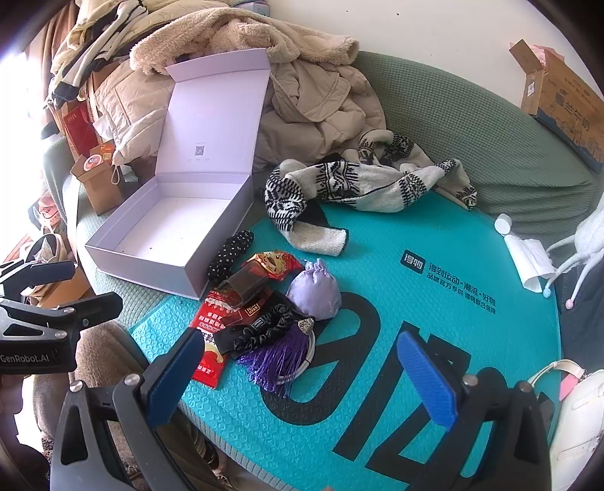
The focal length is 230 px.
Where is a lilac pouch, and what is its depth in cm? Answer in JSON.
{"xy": [315, 293], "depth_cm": 25.1}
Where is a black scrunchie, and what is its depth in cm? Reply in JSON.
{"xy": [264, 329], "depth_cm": 23.2}
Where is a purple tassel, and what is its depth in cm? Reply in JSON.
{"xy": [272, 359], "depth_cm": 20.7}
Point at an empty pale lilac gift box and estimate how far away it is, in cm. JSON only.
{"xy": [166, 230], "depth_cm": 36.0}
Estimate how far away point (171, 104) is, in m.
0.365
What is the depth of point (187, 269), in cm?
23.8
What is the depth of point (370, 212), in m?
0.412
